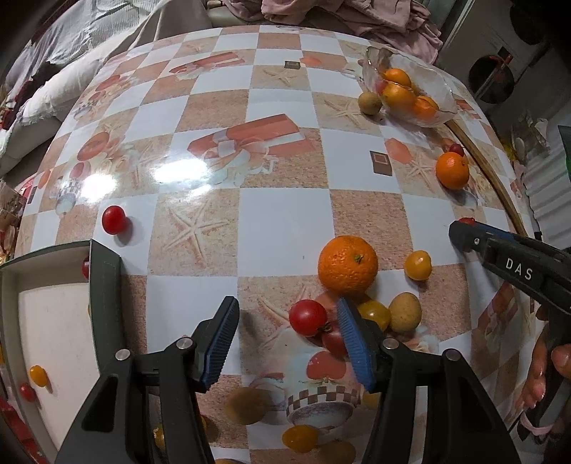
Operator: To get rid of the lone tomato at column 113, row 220 with a single half-width crop, which side should I cut away, left or right?
Robot: left
Operator: For a loop over y counting up from 0 in top-left-origin pixel coordinates, which is reached first, the red tomato at column 308, row 318 or the lone tomato at column 113, row 220?
Robot: the lone tomato
Operator: If the robot clears objects from left to right in the image, which does it pick first, the red tomato at column 308, row 318 or the lone tomato at column 113, row 220?
Robot: the lone tomato
Operator: With the camera turning leftward, would whatever is at the centre of the current view leave the shot later or earlier than the dark tray at column 104, row 286?
Robot: earlier
Operator: If the wrist turned the camera toward the dark tray at column 104, row 286, would it be turning left or right?
Robot: left
